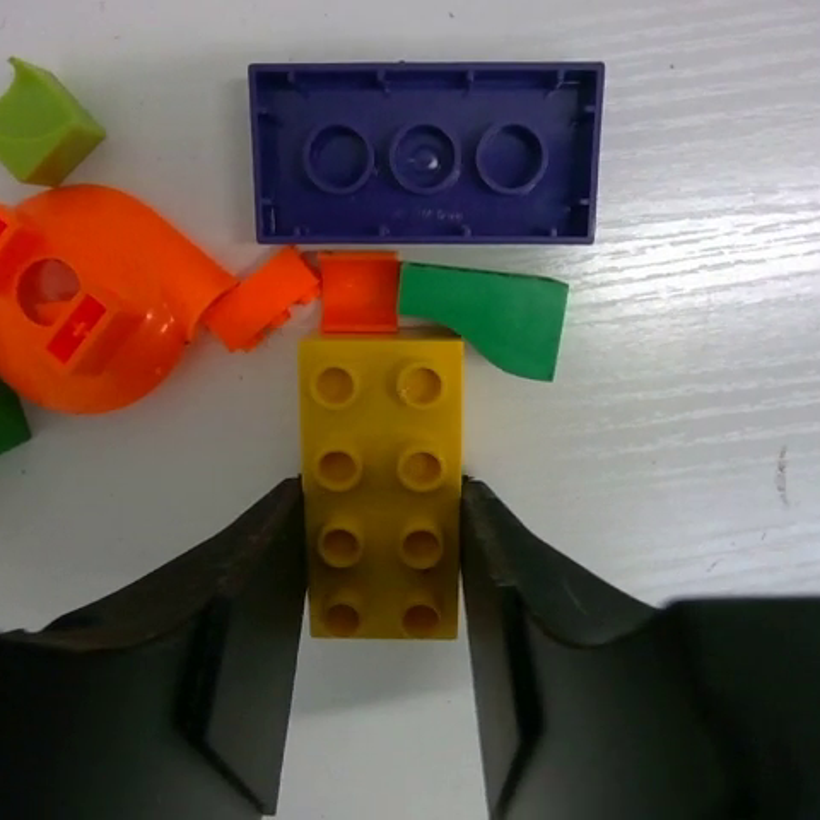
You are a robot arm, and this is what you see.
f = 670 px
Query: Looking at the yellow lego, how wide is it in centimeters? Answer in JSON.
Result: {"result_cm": 3.1}
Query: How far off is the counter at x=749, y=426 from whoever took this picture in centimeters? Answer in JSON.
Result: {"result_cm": 14.3}
